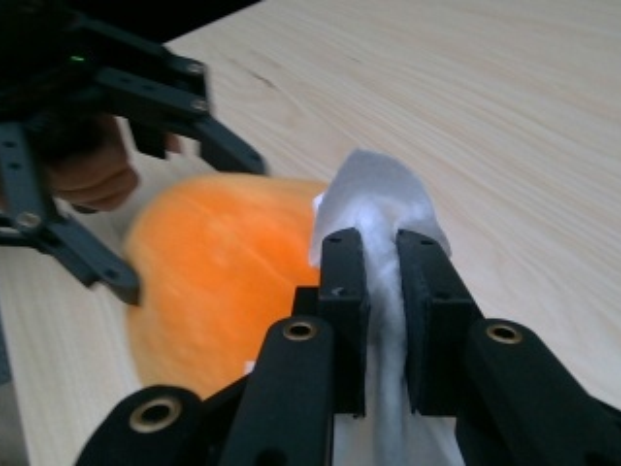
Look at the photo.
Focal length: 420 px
Query: Tell me the distance between the camera and the point at <431, 311>. Report lengths in mm.
Result: ~71 millimeters.
Query: From the camera's point of view, how much farther is the point at <146, 338> than the point at <406, 342>? Report lengths in mm.
Result: ~58 millimeters.
Query: ok so the point at <458, 185> and the point at <231, 61>, which one is further away from the camera in this shot
Result: The point at <231, 61>.
Query: Report the depth value at the point at <66, 96>. Report lengths in mm.
Result: ~191 millimeters.
Query: Kindly provide the distance between the point at <406, 342> and the point at <431, 311>. Report lengths in mm.
Result: ~15 millimeters.
